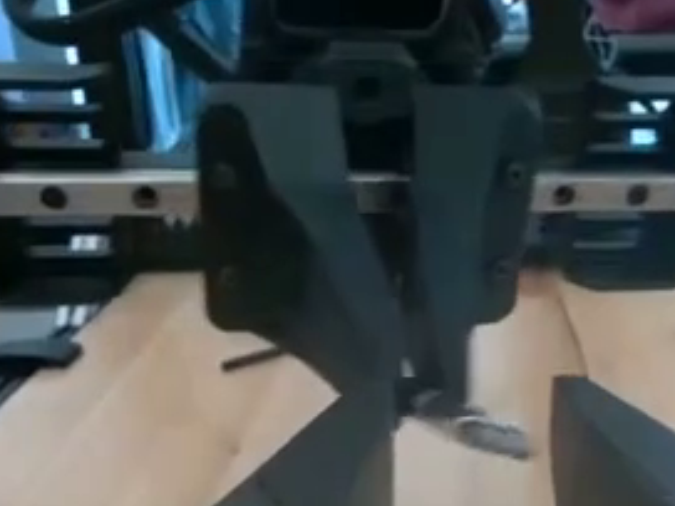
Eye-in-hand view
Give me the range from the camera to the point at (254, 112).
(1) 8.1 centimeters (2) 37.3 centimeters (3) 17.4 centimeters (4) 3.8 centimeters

3

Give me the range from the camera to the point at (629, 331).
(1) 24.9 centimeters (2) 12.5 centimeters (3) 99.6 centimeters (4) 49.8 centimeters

4

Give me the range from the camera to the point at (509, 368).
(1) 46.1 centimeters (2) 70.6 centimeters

1

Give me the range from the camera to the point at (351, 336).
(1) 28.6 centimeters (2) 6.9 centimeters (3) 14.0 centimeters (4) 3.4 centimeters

3

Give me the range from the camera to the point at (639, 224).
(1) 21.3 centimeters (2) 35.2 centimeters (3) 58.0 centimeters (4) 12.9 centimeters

1

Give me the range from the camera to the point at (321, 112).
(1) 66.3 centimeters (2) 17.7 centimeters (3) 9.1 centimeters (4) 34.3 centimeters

2

